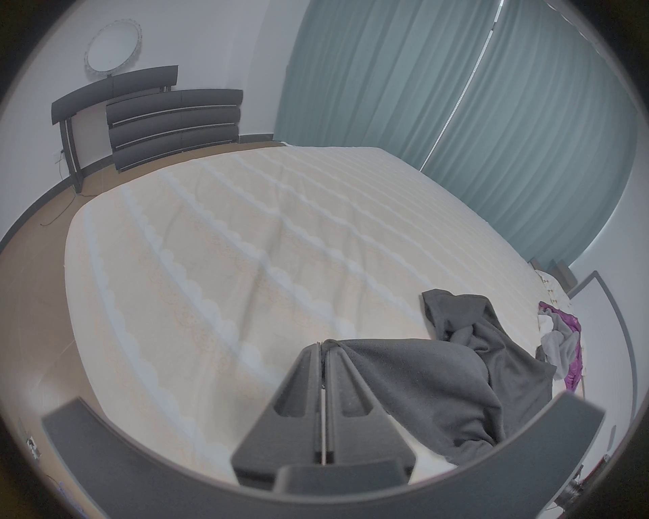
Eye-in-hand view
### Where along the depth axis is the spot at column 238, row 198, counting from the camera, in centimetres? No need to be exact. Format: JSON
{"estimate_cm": 25}

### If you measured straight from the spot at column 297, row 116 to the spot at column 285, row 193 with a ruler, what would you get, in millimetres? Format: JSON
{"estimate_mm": 1883}

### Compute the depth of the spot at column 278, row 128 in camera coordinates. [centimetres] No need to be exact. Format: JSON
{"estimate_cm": 172}

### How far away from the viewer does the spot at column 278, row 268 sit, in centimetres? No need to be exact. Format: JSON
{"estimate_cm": 19}

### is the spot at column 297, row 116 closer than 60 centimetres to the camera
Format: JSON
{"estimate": false}

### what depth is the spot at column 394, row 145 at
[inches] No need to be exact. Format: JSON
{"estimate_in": 49}

